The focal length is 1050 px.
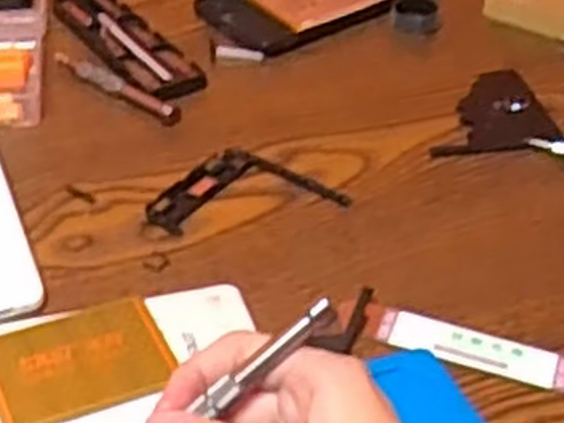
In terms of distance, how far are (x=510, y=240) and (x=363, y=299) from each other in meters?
0.09

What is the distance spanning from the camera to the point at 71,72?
604 mm

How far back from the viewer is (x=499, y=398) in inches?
16.83

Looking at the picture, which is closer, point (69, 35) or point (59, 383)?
point (59, 383)

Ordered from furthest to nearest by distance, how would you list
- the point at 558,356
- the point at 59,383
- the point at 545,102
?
the point at 545,102 → the point at 558,356 → the point at 59,383

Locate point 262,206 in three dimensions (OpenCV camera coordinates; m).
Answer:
(-0.010, -0.002, 0.517)

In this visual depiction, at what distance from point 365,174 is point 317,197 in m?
0.03

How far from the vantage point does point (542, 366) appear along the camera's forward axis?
0.44 metres

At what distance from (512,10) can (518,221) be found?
201 mm

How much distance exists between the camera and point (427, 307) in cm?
47.0

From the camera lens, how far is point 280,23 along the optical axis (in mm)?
657

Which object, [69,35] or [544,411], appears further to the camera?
[69,35]

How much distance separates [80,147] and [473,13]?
11.01 inches

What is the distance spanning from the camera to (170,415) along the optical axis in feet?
1.14

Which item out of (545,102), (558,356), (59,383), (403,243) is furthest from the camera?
(545,102)

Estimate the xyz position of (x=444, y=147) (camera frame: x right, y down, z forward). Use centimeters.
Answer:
(8.6, -3.3, 56.4)

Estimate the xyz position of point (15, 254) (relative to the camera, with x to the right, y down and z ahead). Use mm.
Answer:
(-120, 19, 466)

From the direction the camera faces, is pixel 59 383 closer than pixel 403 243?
Yes

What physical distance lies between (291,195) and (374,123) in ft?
0.27

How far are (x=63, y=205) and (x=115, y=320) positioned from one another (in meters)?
0.10

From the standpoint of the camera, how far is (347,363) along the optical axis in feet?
1.15

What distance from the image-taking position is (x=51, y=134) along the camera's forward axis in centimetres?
55.8

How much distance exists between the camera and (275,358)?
0.35 meters
